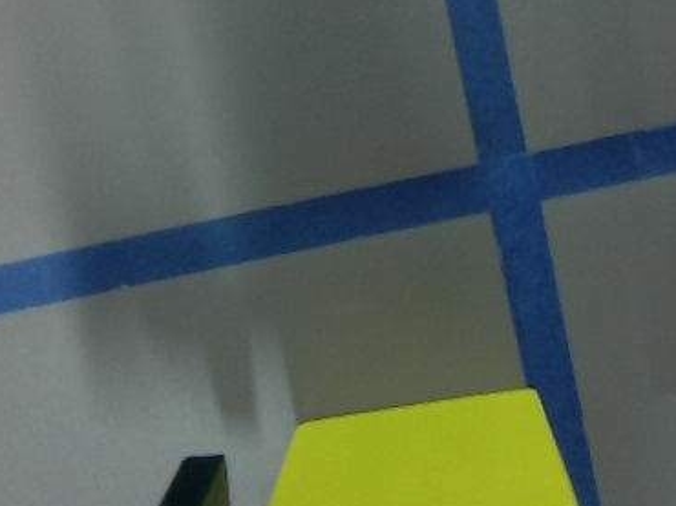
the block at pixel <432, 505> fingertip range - 2.9 cm
